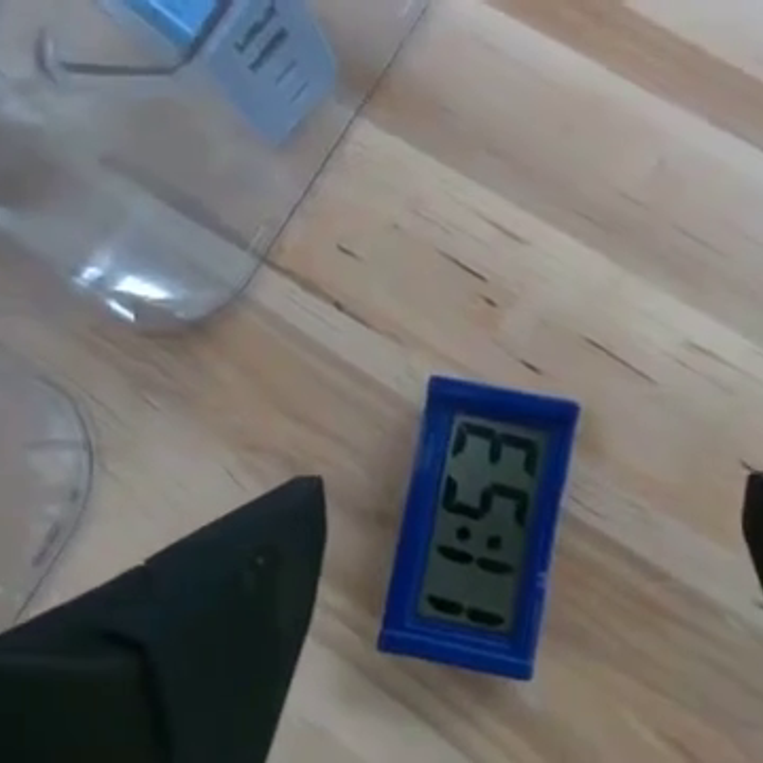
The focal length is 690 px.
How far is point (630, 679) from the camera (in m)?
0.159
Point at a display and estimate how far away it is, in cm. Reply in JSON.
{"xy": [482, 526], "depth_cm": 15.4}
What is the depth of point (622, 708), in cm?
15.8
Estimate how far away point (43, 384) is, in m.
0.178
